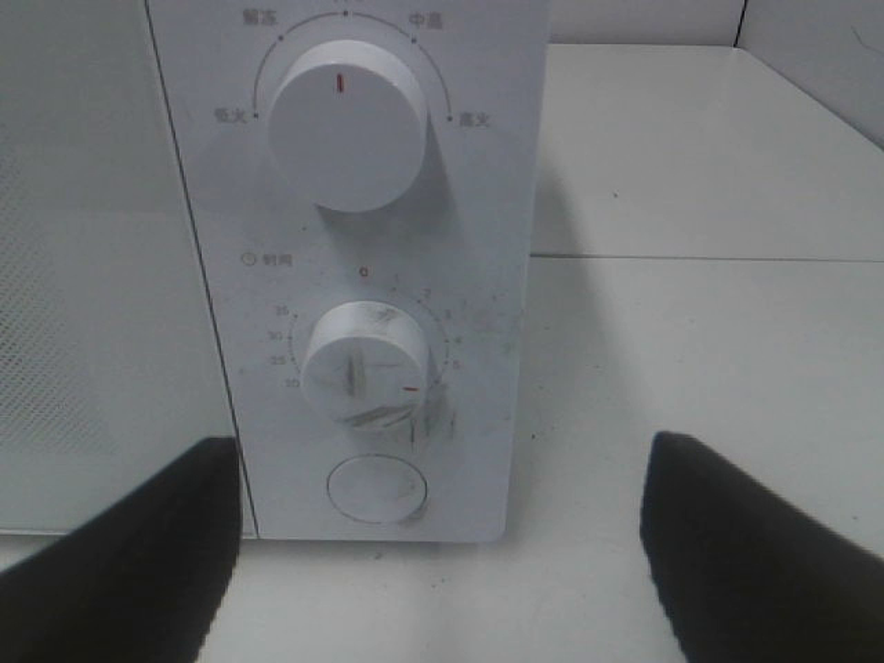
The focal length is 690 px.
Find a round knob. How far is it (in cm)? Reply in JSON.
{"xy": [348, 113], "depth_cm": 15.6}
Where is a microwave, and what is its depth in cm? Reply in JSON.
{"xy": [265, 203], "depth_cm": 18.7}
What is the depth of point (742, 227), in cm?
53.1
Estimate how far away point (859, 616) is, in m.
0.067
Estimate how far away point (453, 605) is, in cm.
26.2
